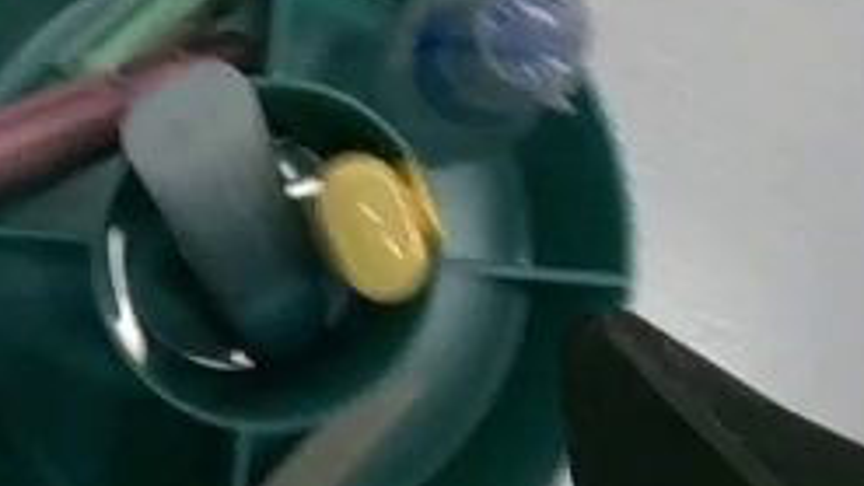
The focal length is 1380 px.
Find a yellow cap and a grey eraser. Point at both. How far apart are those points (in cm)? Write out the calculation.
Yellow cap: pixel (369, 225), depth ≈ 21.6 cm
Grey eraser: pixel (358, 452), depth ≈ 29.7 cm
Difference in the image plane ≈ 5.4 cm
Depth difference = 29.7 − 21.6 = 8.1 cm
Total distance = √(difference in the image plane² + depth difference²) = √(5.4² + 8.1²) = 9.7 cm
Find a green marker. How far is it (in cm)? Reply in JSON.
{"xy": [166, 8], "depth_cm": 30.7}
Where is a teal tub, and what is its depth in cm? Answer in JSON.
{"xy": [57, 470], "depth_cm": 30.7}
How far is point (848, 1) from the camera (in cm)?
37.8
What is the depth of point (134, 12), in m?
0.307
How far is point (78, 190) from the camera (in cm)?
29.8
